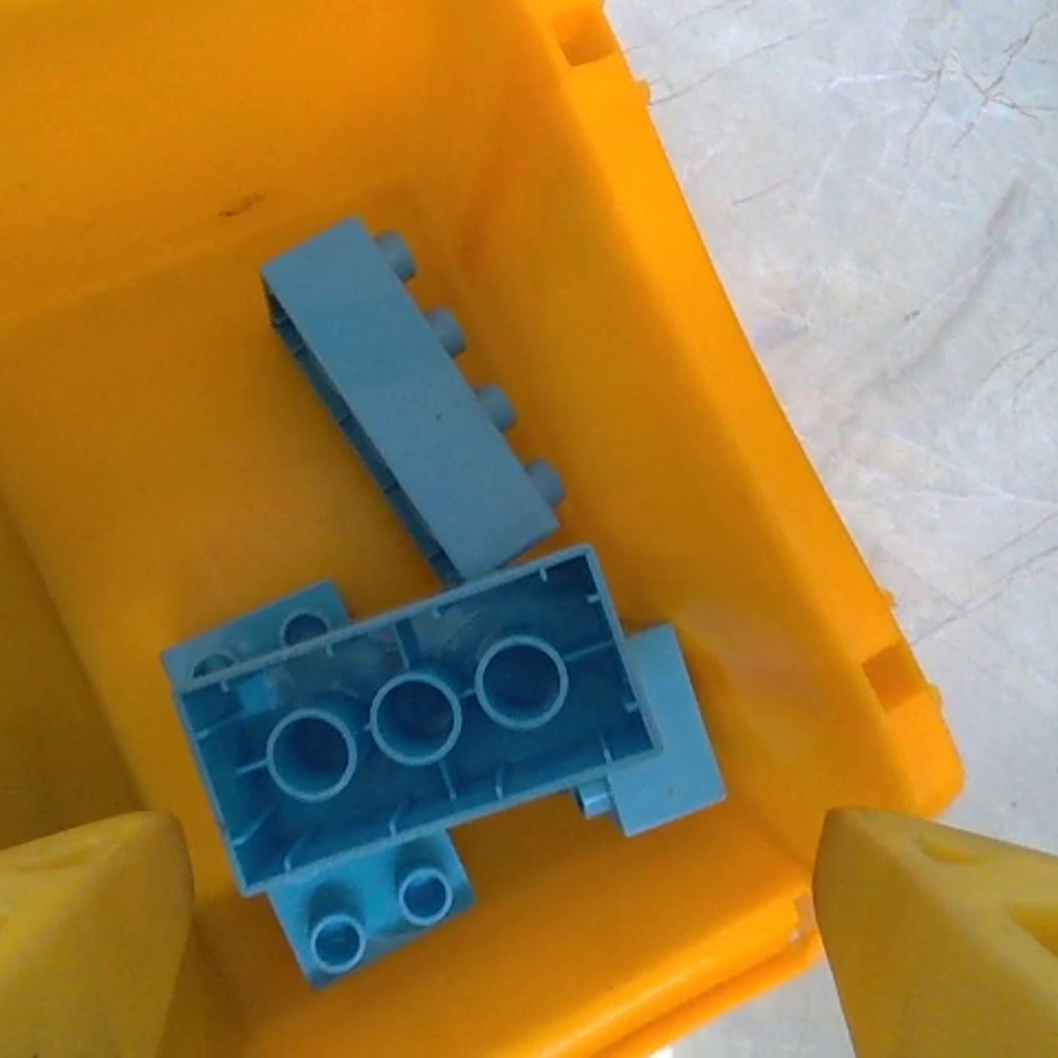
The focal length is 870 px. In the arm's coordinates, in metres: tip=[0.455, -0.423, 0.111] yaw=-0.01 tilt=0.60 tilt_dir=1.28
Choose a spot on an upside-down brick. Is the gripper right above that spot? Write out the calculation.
Upside-down brick: pixel (419, 739)
Spot straight below the gripper: (459, 805)
Offset right in the picture ≈ -0.005 m
Offset up in the picture ≈ 0.009 m
Picture right, in the arm's axes = (cos(yaw), sin(yaw)) = (cos(-0.01), sin(-0.01)) = (1.000, -0.010)
Picture up, in the arm's axes = (-sin(yaw), cos(yaw)) = (0.010, 1.000)
Move = offset right * picture right + offset up * picture up = -0.005 * (1.000, -0.010) + 0.009 * (0.010, 1.000) = (-0.005, 0.009) m
Target = tip + move = (0.455, -0.423) + (-0.005, 0.009) = (0.450, -0.414) m
Length of the move = sqrt((-0.005)^2 + 0.009^2) = 0.010 m
Lined up (within 0.02 m)? 0.010 < 0.02, so yes
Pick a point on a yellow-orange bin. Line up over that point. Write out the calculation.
Yellow-orange bin: pixel (728, 375)
Spot straight below the gripper: (459, 805)
Offset right in the picture ≈ 0.031 m
Offset up in the picture ≈ 0.057 m
Picture right, in the arm's axes = (cos(yaw), sin(yaw)) = (cos(-0.01), sin(-0.01)) = (1.000, -0.010)
Picture up, in the arm's axes = (-sin(yaw), cos(yaw)) = (0.010, 1.000)
Move = offset right * picture right + offset up * picture up = 0.031 * (1.000, -0.010) + 0.057 * (0.010, 1.000) = (0.032, 0.057) m
Target = tip + move = (0.455, -0.423) + (0.032, 0.057) = (0.487, -0.366) m
Length of the move = sqrt(0.032^2 + 0.057^2) = 0.065 m
Lined up already (within 0.02 m)? 0.065 >= 0.02, so no
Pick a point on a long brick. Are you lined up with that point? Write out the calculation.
Long brick: pixel (408, 397)
Spot straight below the gripper: (459, 805)
Offset right in the picture ≈ -0.007 m
Offset up in the picture ≈ 0.064 m
Picture right, in the arm's axes = (cos(yaw), sin(yaw)) = (cos(-0.01), sin(-0.01)) = (1.000, -0.010)
Picture up, in the arm's axes = (-sin(yaw), cos(yaw)) = (0.010, 1.000)
Move = offset right * picture right + offset up * picture up = -0.007 * (1.000, -0.010) + 0.064 * (0.010, 1.000) = (-0.006, 0.064) m
Target = tip + move = (0.455, -0.423) + (-0.006, 0.064) = (0.449, -0.359) m
Length of the move = sqrt((-0.006)^2 + 0.064^2) = 0.064 m
Lined up (within 0.02 m)? 0.064 >= 0.02, so no
